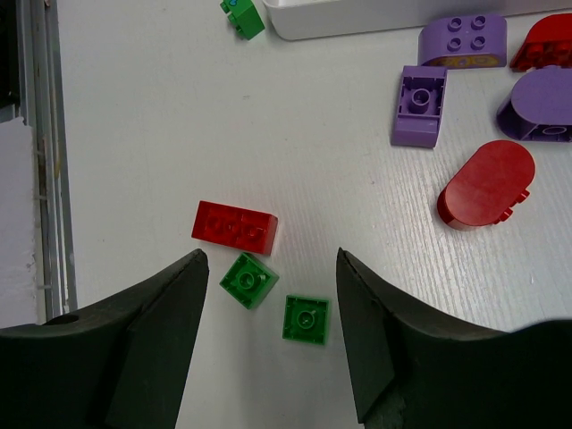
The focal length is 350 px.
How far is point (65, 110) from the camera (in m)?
0.372
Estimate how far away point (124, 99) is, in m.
0.354
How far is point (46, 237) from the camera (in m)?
0.365
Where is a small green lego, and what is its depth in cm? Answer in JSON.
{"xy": [243, 13], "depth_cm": 29.8}
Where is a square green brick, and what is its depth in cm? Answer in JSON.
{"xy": [248, 281], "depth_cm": 27.8}
